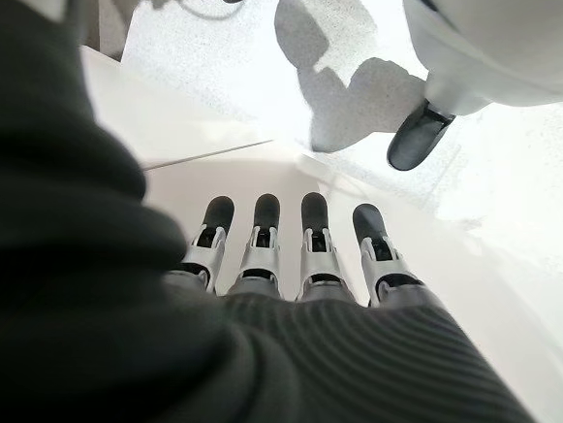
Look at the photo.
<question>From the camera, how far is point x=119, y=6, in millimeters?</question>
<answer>It's roughly 555 mm from the lens.</answer>
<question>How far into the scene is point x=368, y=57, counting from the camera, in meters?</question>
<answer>Roughly 0.501 m.</answer>
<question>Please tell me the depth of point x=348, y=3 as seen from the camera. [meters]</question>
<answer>Close to 0.487 m.</answer>
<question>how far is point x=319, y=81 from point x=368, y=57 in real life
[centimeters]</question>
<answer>Straight line: 9.0 cm.</answer>
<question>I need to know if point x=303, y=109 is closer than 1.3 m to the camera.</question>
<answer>yes</answer>
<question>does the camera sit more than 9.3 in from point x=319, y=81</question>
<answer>yes</answer>
